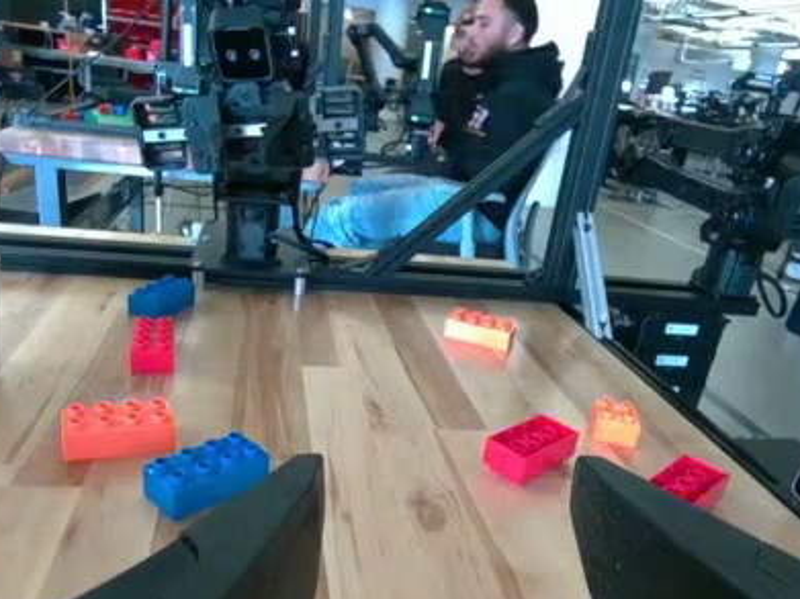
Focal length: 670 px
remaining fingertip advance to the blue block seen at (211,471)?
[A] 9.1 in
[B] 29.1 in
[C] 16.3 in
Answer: A
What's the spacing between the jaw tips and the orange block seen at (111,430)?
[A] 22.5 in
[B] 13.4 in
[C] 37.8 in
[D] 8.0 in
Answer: B
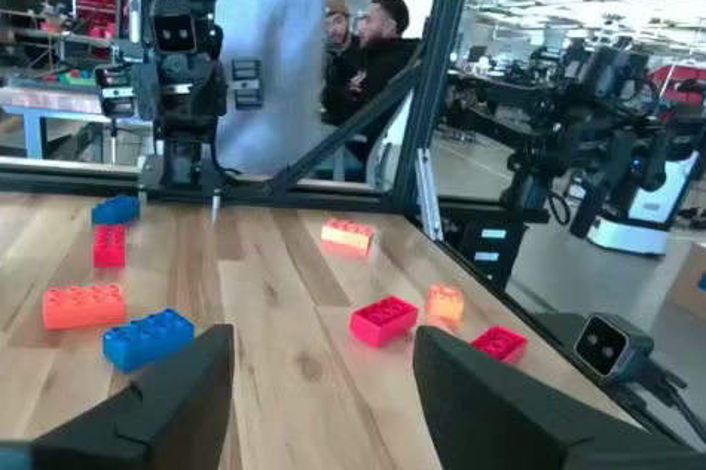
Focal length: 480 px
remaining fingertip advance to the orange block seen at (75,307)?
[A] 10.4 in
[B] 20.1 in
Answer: A
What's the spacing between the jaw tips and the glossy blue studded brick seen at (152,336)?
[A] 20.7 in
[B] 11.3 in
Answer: B
